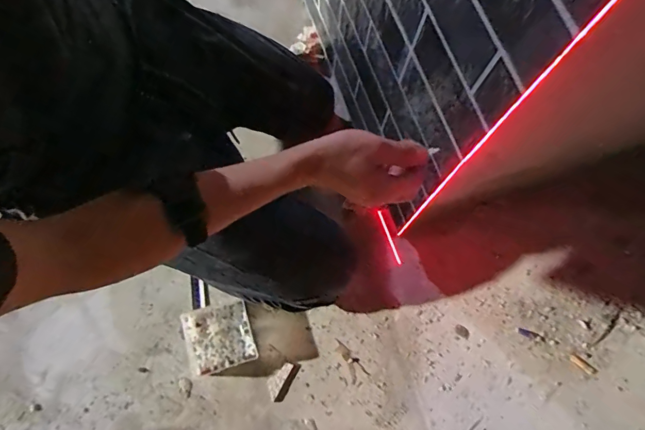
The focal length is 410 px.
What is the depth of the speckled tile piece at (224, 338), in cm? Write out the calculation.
Edges: (186, 350), (252, 331)
True span ≈ 12.0 cm
Span in the image = √((252 - 186)² + (350 - 331)²) = 69 px
Depth = focal length × true span / span in the image = 410 × 12.0 / 69 = 71.3 cm
